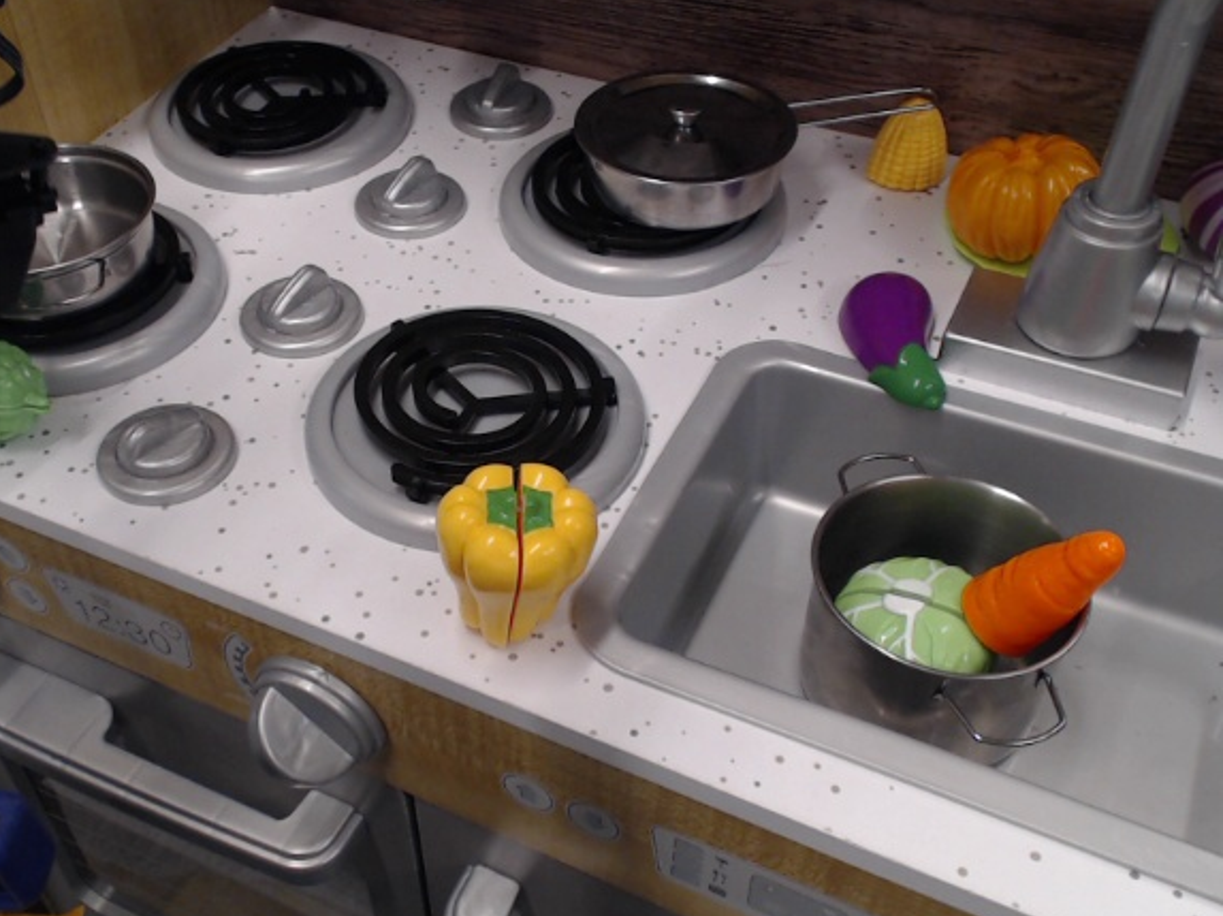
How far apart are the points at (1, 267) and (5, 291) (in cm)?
1.3
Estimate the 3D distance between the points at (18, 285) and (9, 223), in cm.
3.2
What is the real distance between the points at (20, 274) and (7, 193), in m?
0.032
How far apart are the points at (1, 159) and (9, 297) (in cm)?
5.7
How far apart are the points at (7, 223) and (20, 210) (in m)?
0.006
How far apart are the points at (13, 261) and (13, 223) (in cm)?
1.9
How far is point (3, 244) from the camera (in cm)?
44.3
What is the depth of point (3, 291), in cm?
46.2
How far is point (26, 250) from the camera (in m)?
0.451
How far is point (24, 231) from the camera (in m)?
0.443
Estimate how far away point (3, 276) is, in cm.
45.5
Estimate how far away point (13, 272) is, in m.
0.456
